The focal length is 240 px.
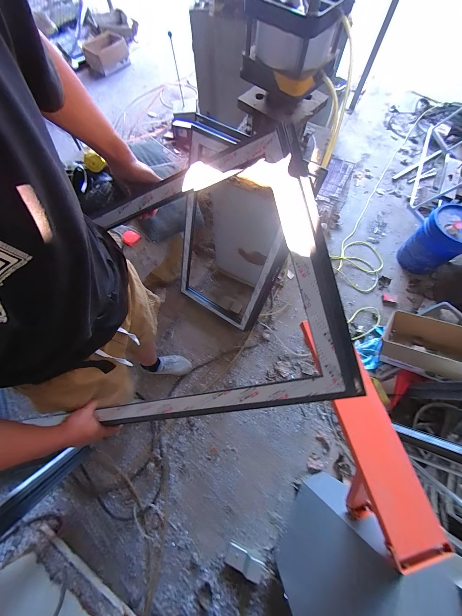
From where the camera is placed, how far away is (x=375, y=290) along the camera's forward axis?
1.67 meters

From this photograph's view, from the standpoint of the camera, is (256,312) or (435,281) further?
(435,281)

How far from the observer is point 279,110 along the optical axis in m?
0.79

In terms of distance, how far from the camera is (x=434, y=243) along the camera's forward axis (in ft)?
4.92

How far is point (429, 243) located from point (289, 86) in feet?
4.55

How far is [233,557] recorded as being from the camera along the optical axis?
1.10 meters

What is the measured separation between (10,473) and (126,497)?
0.69m

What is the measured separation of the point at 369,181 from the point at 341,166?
0.34 metres

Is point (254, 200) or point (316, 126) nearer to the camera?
point (254, 200)

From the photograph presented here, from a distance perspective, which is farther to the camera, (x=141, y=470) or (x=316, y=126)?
(x=141, y=470)

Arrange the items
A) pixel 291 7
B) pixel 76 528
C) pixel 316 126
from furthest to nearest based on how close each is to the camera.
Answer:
pixel 76 528, pixel 316 126, pixel 291 7

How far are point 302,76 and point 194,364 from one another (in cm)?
133.7

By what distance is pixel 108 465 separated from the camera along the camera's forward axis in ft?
4.10

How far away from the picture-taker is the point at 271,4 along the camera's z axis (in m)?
0.59

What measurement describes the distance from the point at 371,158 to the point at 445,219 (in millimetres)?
1155

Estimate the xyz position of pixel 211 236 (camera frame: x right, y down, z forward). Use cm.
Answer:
(-14.8, -52.8, 177.2)

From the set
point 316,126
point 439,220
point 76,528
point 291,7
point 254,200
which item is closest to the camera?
point 291,7

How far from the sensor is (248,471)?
1249 mm

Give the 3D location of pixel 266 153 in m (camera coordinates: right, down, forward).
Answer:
(0.070, -0.307, 0.475)

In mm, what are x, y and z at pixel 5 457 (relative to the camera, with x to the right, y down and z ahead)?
(-404, 268, 430)

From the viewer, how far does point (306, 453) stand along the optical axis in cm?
128.0

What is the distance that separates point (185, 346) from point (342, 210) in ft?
5.24

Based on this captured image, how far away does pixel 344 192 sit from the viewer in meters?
1.88
